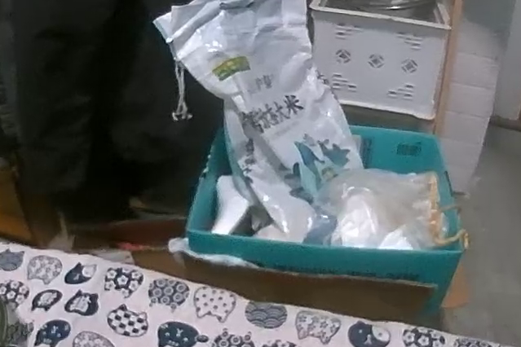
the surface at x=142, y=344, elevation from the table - 0.0 cm
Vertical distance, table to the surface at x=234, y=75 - 13.8 cm
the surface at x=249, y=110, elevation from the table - 9.6 cm
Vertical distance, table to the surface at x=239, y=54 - 15.6 cm
